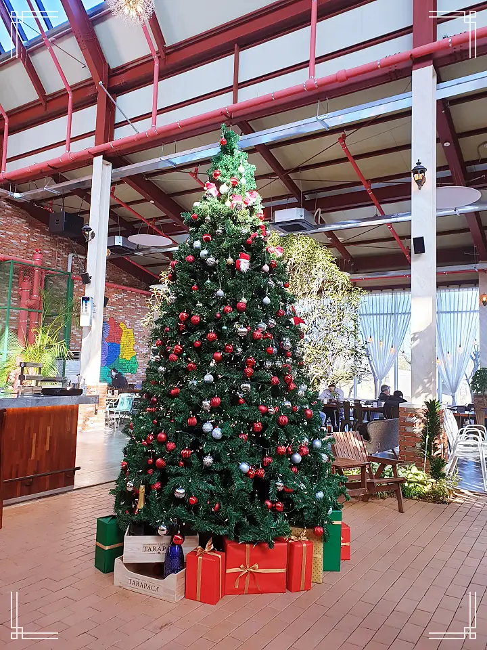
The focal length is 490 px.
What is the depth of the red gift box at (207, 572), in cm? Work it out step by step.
Edges: (210, 539), (207, 604)
True span: about 35.3 cm
Apparent span = sqrt((210 - 207)^2 + (604 - 539)^2) = 65 px
Distance = focal length * true span / apparent span = 490 * 35.3 / 65 = 266.1 cm
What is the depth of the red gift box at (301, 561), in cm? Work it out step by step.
Edges: (301, 530), (299, 591)
True span: about 35.6 cm
Apparent span = sqrt((301 - 299)^2 + (591 - 530)^2) = 61 px
Distance = focal length * true span / apparent span = 490 * 35.6 / 61 = 286.0 cm
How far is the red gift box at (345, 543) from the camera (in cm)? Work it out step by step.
Edges: (345, 523), (345, 560)
True span: about 25.5 cm
Apparent span = 560 - 523 = 37 px
Distance = focal length * true span / apparent span = 490 * 25.5 / 37 = 337.7 cm
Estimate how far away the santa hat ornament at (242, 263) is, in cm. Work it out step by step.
Edges: (242, 252), (242, 273)
True span: about 13.4 cm
Apparent span = 273 - 252 = 21 px
Distance = focal length * true span / apparent span = 490 * 13.4 / 21 = 312.7 cm
